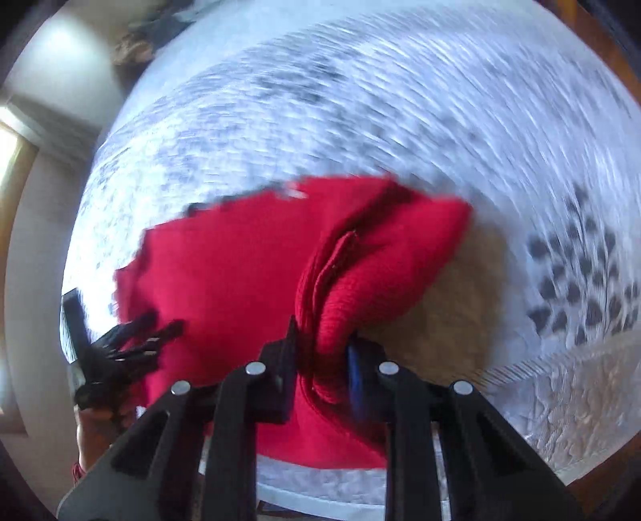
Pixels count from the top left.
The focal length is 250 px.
Depth reading at the red sweater near (x=240, y=273)? Reply in plain English.
Somewhere near 9.2 inches.
distance the bedspread near (x=440, y=120) and the red sweater near (x=240, y=273)
Reply in plain English.
Straight line: 10.6 inches.
From the camera, how far is the spot at pixel (x=218, y=160)? Reply in plain English.
12.8 inches from the camera.
what depth is the spot at pixel (x=418, y=148) at
Reply in plain English.
Roughly 8.6 inches.
The spot at pixel (x=248, y=162) is how far from the camera? Reply in plain English.
About 11.9 inches.
